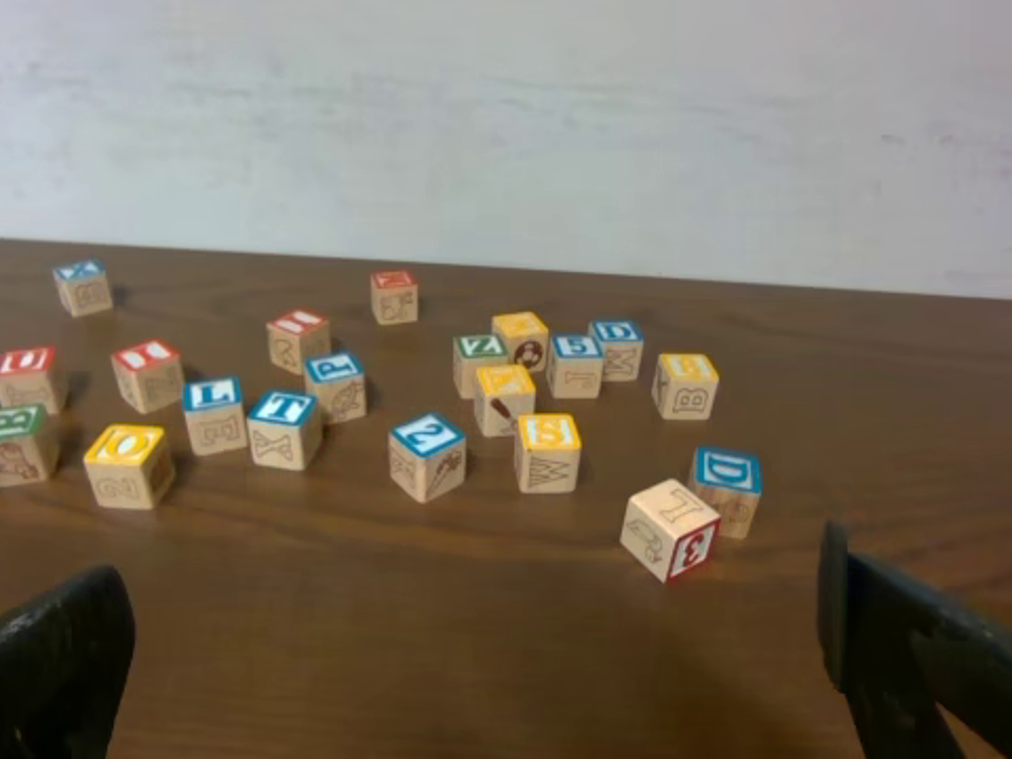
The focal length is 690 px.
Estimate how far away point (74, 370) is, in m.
0.449
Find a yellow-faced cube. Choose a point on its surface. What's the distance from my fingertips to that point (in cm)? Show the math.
Where the fingertips would meet: pixel (468, 628), depth ≈ 9.5 cm
Yellow-faced cube: pixel (684, 388), depth ≈ 40.9 cm
Ahead = object depth - fingertip depth = 40.9 - 9.5 = 31.4 cm
Right of the fingertips ≈ 12.8 cm
Down from the fingertips ≈ -2.8 cm
Distance = √(ahead² + right² + down²) = √(31.4² + 12.8² + (-2.8)²) = 34.0 cm
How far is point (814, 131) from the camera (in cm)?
54.2
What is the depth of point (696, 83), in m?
0.529
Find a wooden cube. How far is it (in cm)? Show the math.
Pixel: (671, 523)
Opposite edges: (634, 495), (703, 560)
Span in the image = √((703 - 634)² + (560 - 495)²) = 95 px
Real span ≈ 4.4 cm
Distance = focal length × real span / span in the image = 690 × 4.4 / 95 = 32.0 cm
